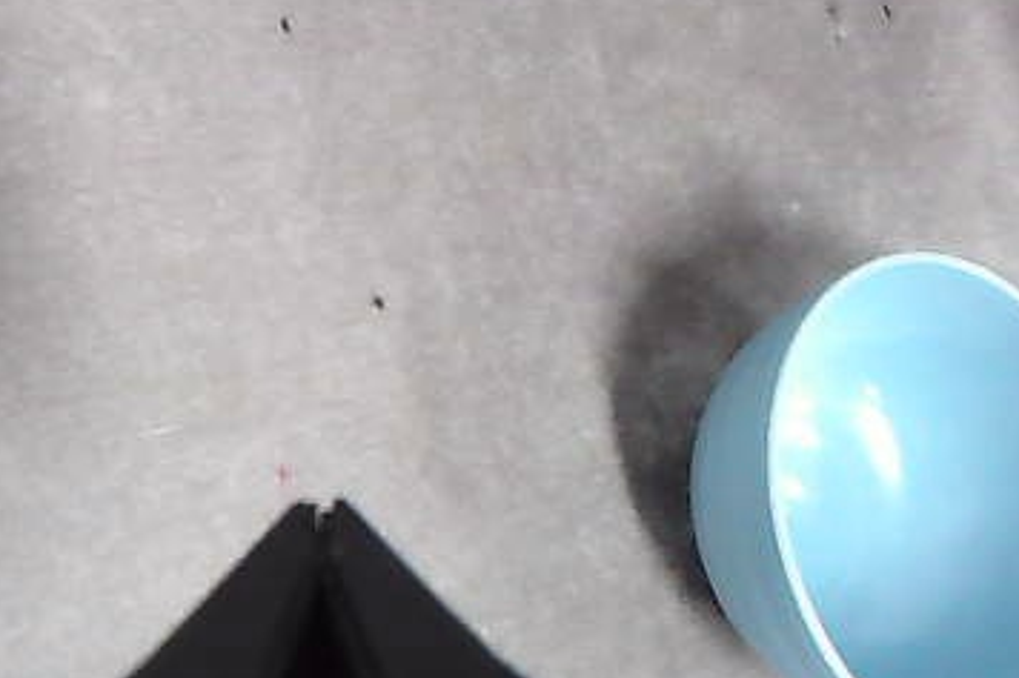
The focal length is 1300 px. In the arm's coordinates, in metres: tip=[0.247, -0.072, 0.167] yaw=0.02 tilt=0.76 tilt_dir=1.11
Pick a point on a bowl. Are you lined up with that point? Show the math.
Bowl: pixel (928, 510)
Going straight down, the gripper lands at: (8, 647)
Gap right in the image ≈ 0.254 m
Gap up in the image ≈ 0.038 m
Image right, in the arm's axes = (cos(yaw), sin(yaw)) = (cos(0.02), sin(0.02)) = (1.000, 0.020)
Image up, in the arm's axes = (-sin(yaw), cos(yaw)) = (-0.020, 1.000)
Move = gap right × image right + gap up × image up = 0.254 × (1.000, 0.020) + 0.038 × (-0.020, 1.000) = (0.253, 0.043) m
New position = tip + move = (0.247, -0.072) + (0.253, 0.043) = (0.500, -0.029) m
Length of the move = √(0.253² + 0.043²) = 0.257 m
Lined up (within 0.02 m)? 0.257 ≥ 0.02, so no
